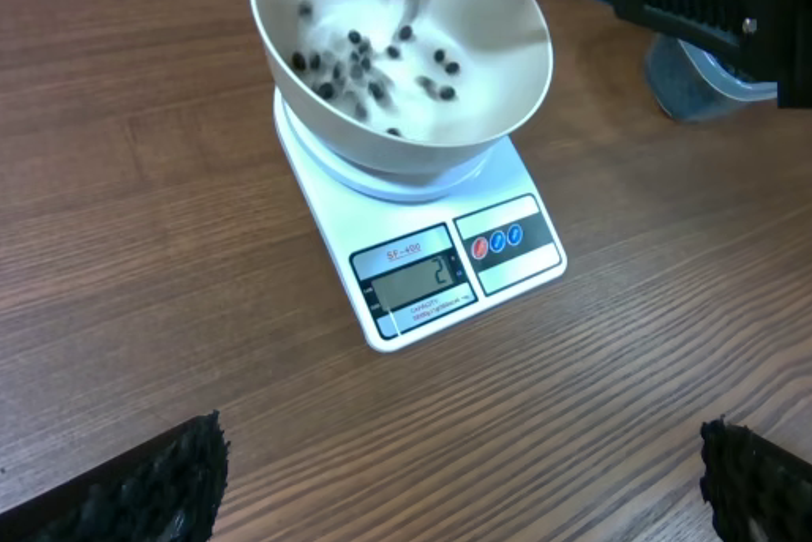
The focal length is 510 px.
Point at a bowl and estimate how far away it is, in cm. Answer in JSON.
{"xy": [479, 21], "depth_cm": 34.2}
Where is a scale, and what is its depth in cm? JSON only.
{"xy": [444, 245], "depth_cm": 32.8}
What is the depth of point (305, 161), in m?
0.311
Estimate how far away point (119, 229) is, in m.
0.283
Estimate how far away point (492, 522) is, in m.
0.304
